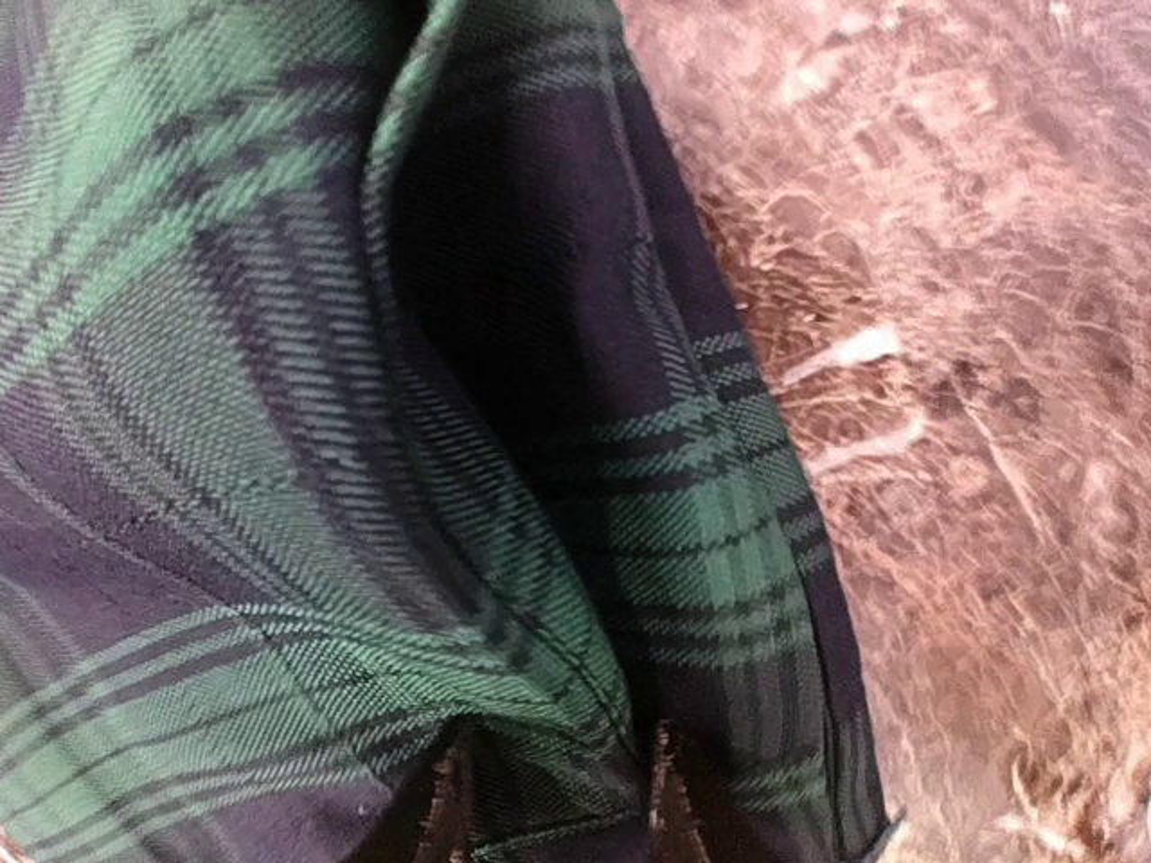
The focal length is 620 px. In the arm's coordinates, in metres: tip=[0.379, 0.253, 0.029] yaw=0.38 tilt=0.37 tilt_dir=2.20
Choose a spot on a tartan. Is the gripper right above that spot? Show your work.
Tartan: pixel (481, 405)
Spot straight below the gripper: (561, 744)
Offset right in the image ≈ -0.012 m
Offset up in the image ≈ 0.056 m
Image right, in the arm's axes = (cos(yaw), sin(yaw)) = (cos(0.38), sin(0.38)) = (0.929, 0.371)
Image up, in the arm's axes = (-sin(yaw), cos(yaw)) = (-0.371, 0.929)
Move = offset right × image right + offset up × image up = -0.012 × (0.929, 0.371) + 0.056 × (-0.371, 0.929) = (-0.032, 0.048) m
Goal = tip + move = (0.379, 0.253) + (-0.032, 0.048) = (0.347, 0.301) m
Distance to move = √((-0.032)² + 0.048²) = 0.058 m
Lined up (within 0.02 m)? 0.058 ≥ 0.02, so no
